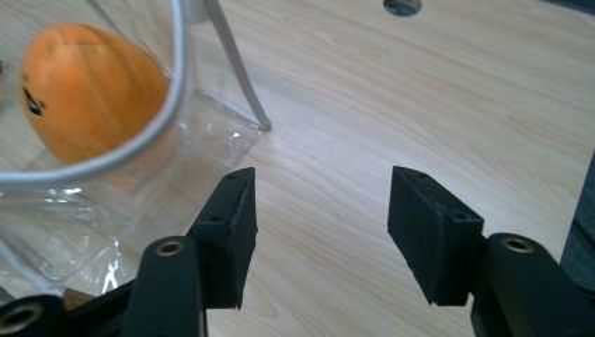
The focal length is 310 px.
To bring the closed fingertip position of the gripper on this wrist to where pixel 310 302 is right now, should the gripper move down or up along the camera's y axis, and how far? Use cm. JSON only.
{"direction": "down", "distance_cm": 10.7}

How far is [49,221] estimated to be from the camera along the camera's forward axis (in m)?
0.30

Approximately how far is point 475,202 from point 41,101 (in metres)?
0.37

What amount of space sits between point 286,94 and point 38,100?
22.2 centimetres

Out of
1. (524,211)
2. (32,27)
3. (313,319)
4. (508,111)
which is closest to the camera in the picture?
(313,319)

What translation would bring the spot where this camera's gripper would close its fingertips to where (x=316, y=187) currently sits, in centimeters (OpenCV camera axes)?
(1.0, 1.2, 18.8)

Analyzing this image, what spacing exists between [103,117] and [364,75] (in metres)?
0.27

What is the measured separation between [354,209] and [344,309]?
8.7 cm

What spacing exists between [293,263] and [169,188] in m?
0.15

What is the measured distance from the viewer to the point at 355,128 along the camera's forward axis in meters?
0.33

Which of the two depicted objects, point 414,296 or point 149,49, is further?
point 149,49

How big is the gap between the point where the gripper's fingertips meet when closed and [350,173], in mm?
197

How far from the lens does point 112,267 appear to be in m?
0.28

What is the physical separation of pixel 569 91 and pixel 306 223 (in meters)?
0.32

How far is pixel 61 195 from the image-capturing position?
0.31m

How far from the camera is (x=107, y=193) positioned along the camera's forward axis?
31.1 cm

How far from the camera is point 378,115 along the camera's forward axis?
13.02 inches

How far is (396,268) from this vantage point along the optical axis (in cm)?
26.5

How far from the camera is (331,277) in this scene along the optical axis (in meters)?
0.27

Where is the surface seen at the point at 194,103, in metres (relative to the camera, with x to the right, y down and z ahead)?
(-0.119, -0.075, 0.352)

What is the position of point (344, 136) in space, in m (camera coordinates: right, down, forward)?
(0.050, -0.033, 0.322)

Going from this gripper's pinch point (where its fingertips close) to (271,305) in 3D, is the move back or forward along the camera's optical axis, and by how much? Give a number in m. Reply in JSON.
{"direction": "forward", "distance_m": 0.147}

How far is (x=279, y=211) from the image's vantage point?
293mm

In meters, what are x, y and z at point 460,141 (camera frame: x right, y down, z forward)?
(0.168, -0.028, 0.312)

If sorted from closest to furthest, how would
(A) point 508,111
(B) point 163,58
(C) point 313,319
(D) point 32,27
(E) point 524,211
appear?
(C) point 313,319 → (E) point 524,211 → (A) point 508,111 → (B) point 163,58 → (D) point 32,27

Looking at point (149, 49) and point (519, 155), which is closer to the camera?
point (519, 155)

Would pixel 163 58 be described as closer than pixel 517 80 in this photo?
No
